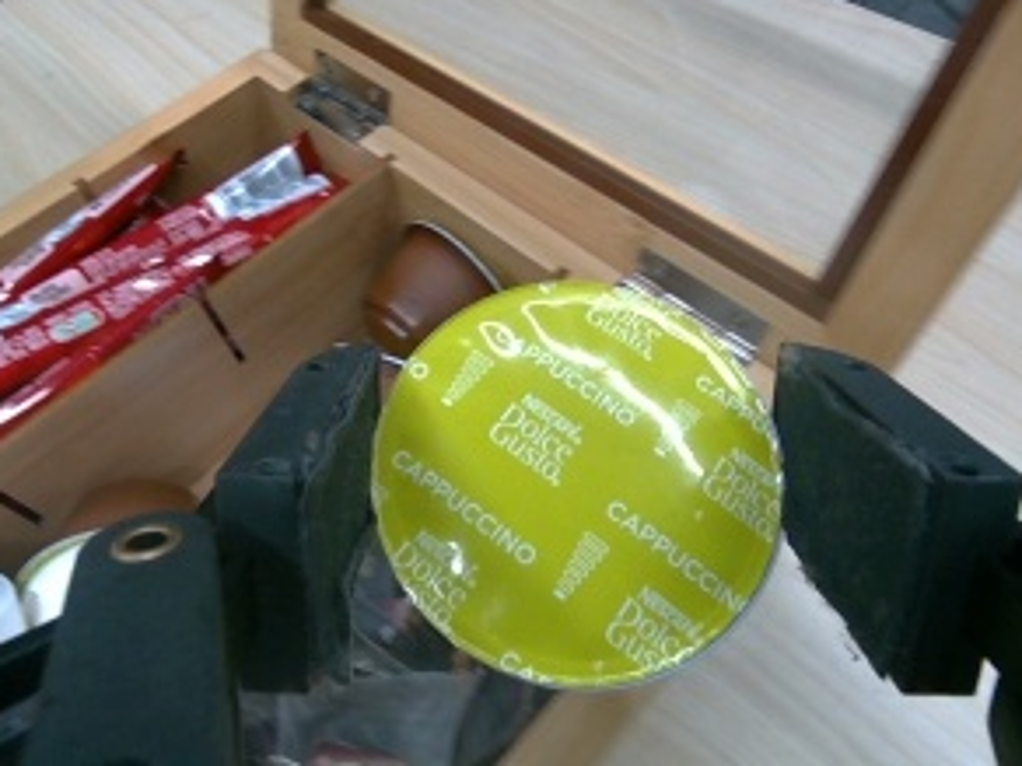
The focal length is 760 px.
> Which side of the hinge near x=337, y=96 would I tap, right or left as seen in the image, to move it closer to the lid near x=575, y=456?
Left
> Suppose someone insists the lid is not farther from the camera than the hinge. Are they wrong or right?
Right
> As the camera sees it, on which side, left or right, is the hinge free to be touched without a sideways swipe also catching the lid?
Left
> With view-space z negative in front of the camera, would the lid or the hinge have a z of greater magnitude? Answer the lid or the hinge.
The hinge
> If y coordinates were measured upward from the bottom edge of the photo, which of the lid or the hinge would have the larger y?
The hinge
